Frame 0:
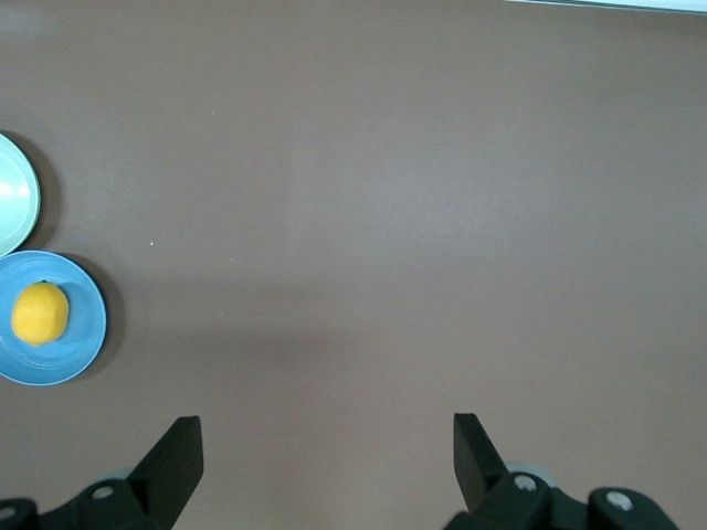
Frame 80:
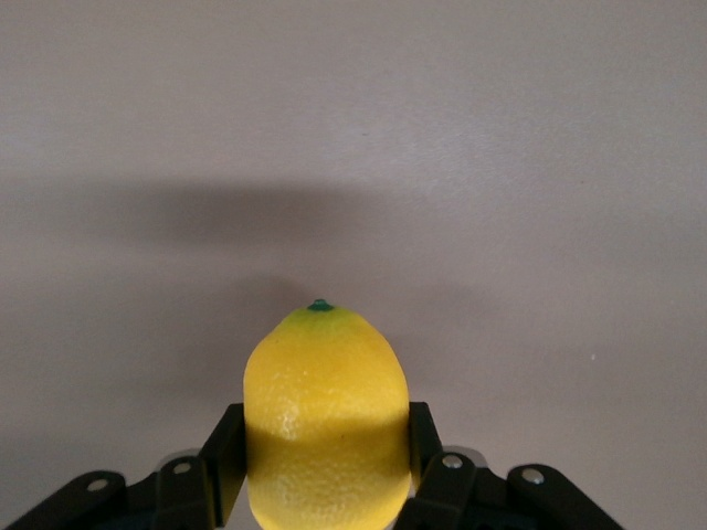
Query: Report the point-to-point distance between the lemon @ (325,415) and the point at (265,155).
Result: 13.3 cm
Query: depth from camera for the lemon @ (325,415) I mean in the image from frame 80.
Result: 13.0 cm
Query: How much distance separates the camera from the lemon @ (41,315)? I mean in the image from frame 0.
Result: 57.9 cm
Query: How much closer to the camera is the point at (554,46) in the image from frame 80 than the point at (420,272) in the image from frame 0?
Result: 42.7 cm
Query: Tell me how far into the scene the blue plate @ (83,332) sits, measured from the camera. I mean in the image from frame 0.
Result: 63.1 cm
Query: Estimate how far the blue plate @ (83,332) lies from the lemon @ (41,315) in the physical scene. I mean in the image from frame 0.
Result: 6.6 cm
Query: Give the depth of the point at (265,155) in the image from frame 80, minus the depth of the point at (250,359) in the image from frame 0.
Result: -43.3 cm
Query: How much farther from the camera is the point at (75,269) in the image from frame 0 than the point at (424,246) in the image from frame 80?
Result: 39.5 cm
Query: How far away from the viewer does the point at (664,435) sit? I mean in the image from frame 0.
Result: 65.2 cm
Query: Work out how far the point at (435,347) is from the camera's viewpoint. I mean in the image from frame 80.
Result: 23.4 cm
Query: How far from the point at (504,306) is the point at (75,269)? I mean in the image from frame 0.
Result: 63.2 cm
